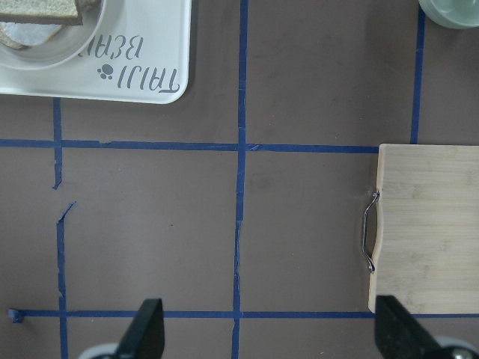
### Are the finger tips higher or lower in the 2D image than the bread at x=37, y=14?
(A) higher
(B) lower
(B)

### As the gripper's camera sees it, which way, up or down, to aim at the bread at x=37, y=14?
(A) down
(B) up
(B)

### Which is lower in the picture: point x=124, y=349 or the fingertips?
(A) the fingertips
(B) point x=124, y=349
(B)

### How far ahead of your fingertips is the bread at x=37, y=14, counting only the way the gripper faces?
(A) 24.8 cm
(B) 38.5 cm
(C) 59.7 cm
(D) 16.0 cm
(A)

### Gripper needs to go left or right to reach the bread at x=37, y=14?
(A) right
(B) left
(B)

